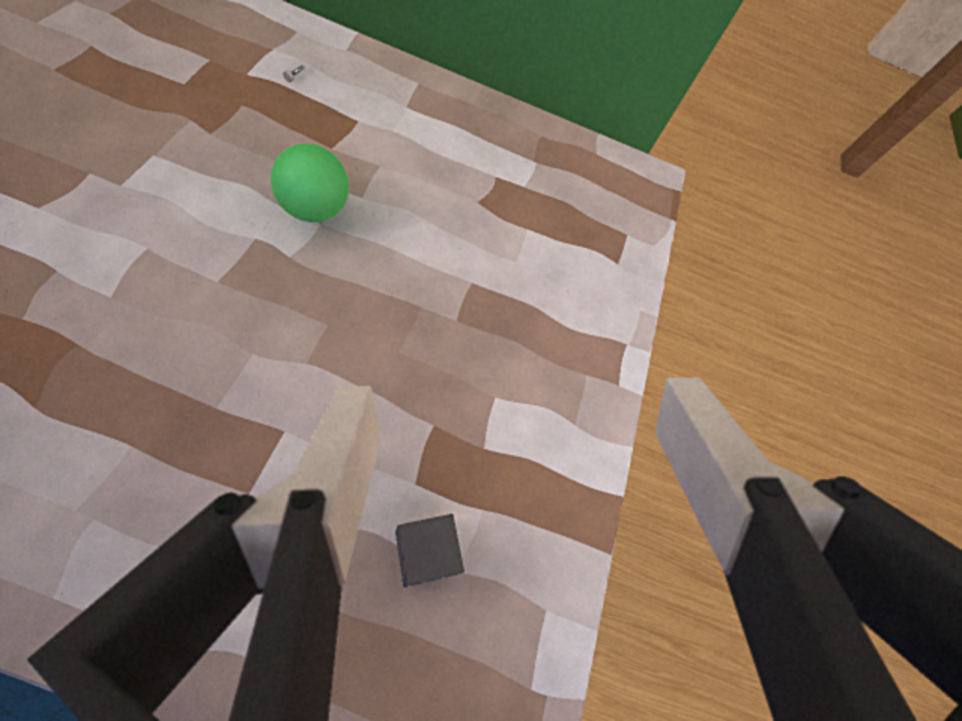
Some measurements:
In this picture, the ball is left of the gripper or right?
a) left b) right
a
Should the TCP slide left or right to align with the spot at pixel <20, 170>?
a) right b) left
b
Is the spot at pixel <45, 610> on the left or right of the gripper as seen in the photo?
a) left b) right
a
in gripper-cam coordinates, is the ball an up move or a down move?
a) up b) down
a
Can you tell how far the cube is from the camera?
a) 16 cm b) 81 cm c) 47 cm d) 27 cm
d
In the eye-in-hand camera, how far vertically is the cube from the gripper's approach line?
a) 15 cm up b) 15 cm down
b
